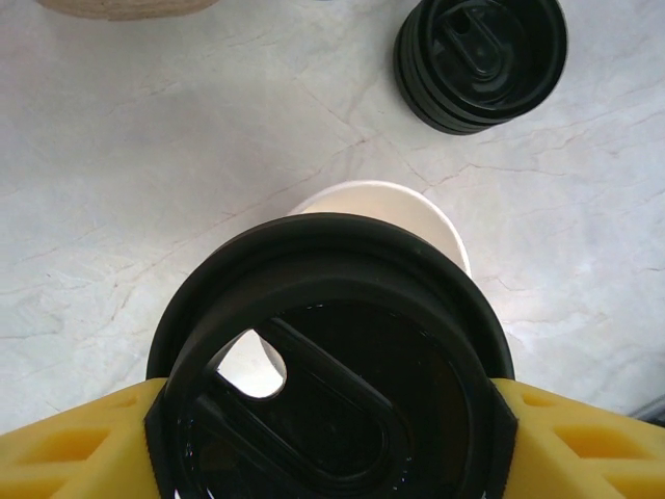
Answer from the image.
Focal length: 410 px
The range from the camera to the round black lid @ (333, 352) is 9 centimetres.
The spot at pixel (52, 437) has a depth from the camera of 7 centimetres.
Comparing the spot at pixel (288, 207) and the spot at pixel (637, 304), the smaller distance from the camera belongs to the spot at pixel (288, 207).
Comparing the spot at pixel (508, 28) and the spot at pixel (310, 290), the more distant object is the spot at pixel (508, 28).
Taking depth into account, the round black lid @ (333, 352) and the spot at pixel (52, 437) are 5 centimetres apart.
